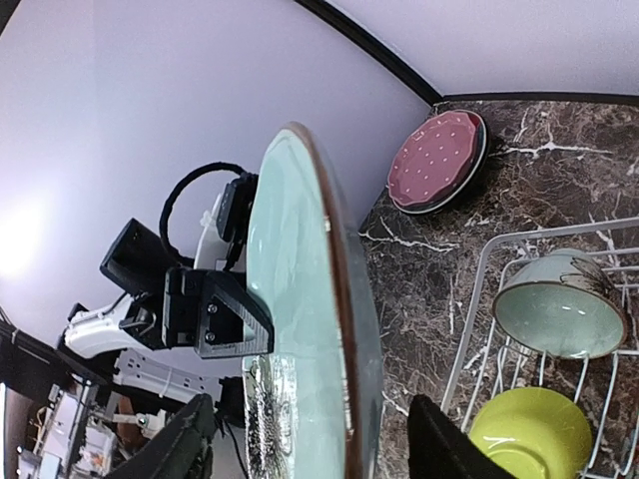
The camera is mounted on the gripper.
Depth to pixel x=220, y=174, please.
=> roughly 66.5 cm
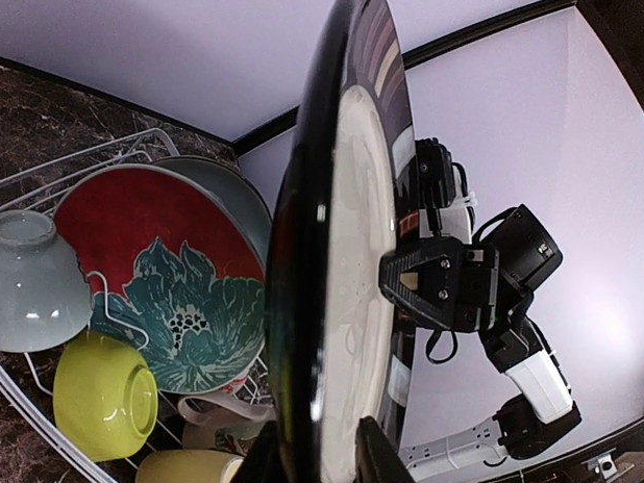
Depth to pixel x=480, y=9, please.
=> roughly 63.1 cm
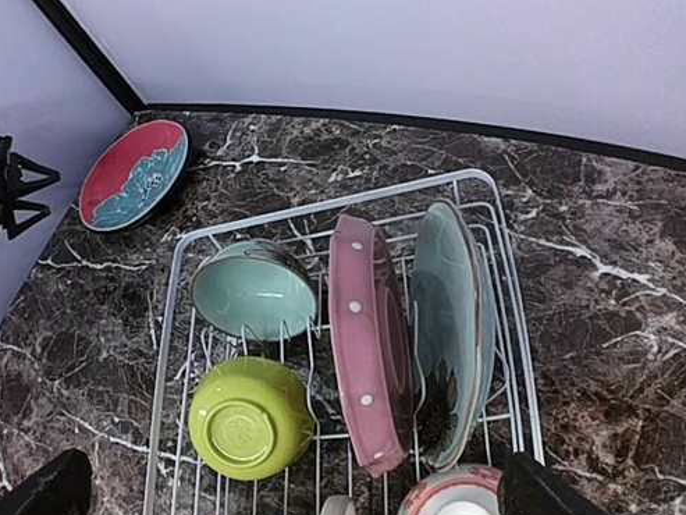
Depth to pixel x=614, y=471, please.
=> roughly 33.9 cm
